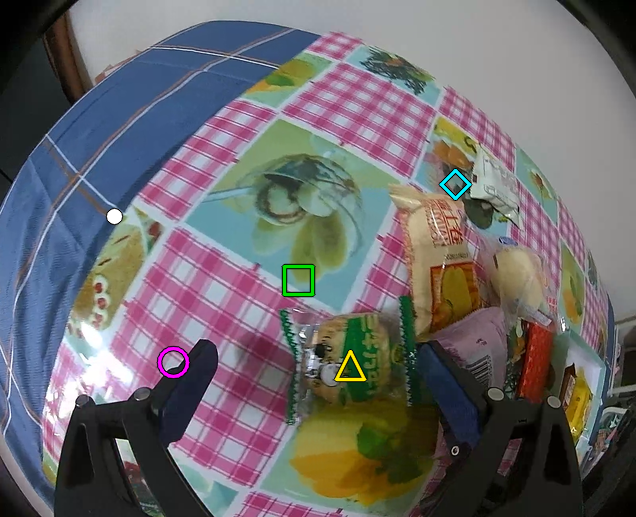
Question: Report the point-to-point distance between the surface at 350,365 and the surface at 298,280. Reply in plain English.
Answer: About 5.6 cm.

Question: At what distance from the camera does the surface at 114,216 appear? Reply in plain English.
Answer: It's 12.7 cm away.

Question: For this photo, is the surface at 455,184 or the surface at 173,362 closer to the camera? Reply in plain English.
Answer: The surface at 173,362 is nearer.

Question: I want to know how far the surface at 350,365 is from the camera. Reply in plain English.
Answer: Approximately 11.3 cm.

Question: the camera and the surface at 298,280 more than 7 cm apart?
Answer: yes

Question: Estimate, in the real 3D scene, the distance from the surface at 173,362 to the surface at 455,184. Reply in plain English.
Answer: Somewhere around 25.3 cm.

